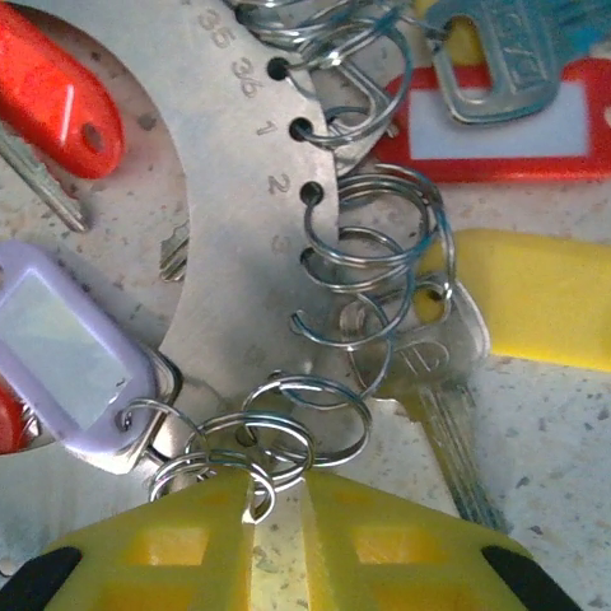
Question: Judged from the camera's view, is the sentence 'the yellow-tagged key seen at [564, 302] is not on the gripper's left' true or false?
Answer: true

Question: If a cover slid in from the right edge of the image, would the yellow-tagged key seen at [564, 302] be hidden after or before the pale purple key seen at [57, 349]?
Answer: before

Question: If you guide a person sharing the camera's view toward the pale purple key seen at [57, 349] by clock directions, with 12 straight ahead, is it closer to 9 o'clock or 3 o'clock?
Answer: 9 o'clock

